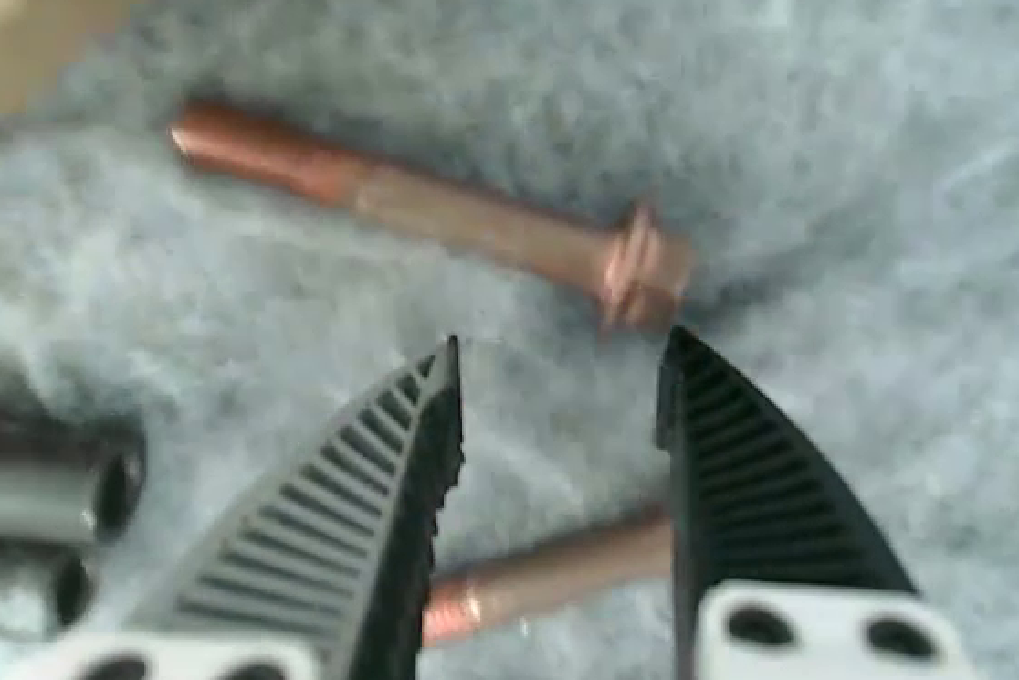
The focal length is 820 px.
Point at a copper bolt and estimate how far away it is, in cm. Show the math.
Position in the image: (428, 207)
Opposite edges: (197, 100), (685, 287)
Size in the image = √((685 - 197)² + (287 - 100)²) = 523 px
Real size ≈ 8.2 cm
Depth = focal length · real size / size in the image = 820 · 8.2 / 523 = 12.9 cm
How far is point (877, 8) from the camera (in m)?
0.123
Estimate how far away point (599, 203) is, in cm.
13.3
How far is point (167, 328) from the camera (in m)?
0.141
